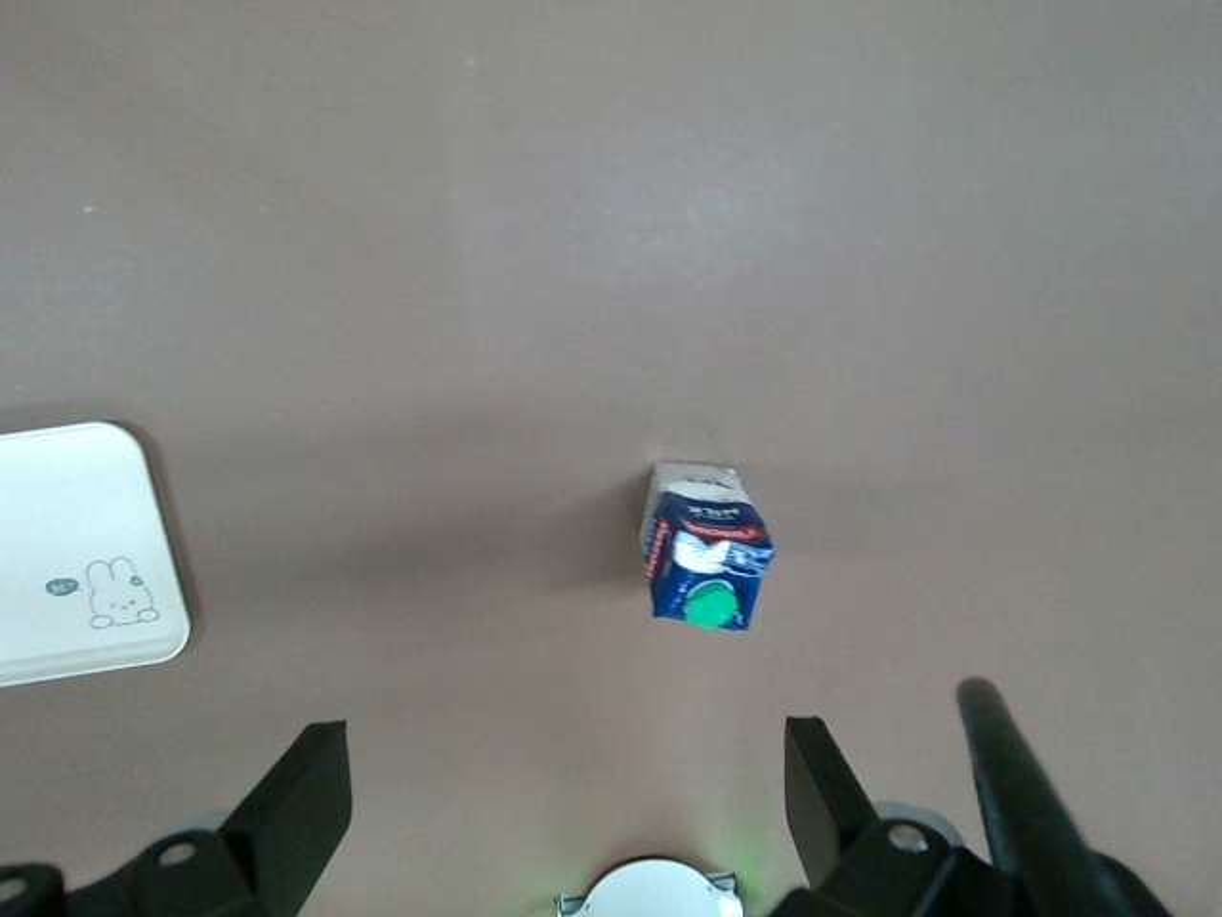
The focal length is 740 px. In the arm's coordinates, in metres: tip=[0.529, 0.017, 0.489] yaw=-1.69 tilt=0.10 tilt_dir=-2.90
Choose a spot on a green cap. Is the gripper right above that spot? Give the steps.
Green cap: pixel (711, 606)
Going straight down, the gripper lands at: (577, 413)
Error right in the picture ~ 0.091 m
Error up in the picture ~ -0.110 m
Picture right, in the arm's axes = (cos(yaw), sin(yaw)) = (cos(-1.69), sin(-1.69)) = (-0.119, -0.993)
Picture up, in the arm's axes = (-sin(yaw), cos(yaw)) = (0.993, -0.119)
Move = error right * picture right + error up * picture up = 0.091 * (-0.119, -0.993) + (-0.110) * (0.993, -0.119) = (-0.120, -0.077) m
New position = tip + move = (0.529, 0.017) + (-0.120, -0.077) = (0.409, -0.060) m
Length of the move = sqrt((-0.120)**2 + (-0.077)**2) = 0.143 m
Lined up (within 0.02 m)? 0.143 >= 0.02, so no
